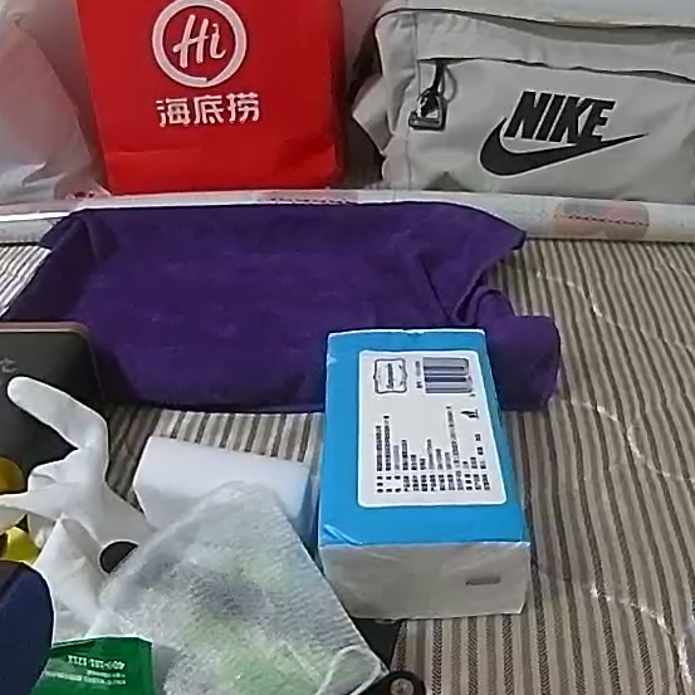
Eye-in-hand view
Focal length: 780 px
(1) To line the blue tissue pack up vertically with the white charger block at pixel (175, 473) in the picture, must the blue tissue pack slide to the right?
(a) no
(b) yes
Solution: a
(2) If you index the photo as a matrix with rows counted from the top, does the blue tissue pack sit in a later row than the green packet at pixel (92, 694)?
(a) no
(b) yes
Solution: a
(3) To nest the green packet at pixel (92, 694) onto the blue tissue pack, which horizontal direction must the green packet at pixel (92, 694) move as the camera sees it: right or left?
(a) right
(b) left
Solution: a
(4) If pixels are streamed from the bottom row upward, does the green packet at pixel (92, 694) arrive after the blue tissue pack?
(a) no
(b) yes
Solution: a
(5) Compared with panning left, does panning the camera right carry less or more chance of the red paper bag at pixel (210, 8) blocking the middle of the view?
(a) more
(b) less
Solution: b
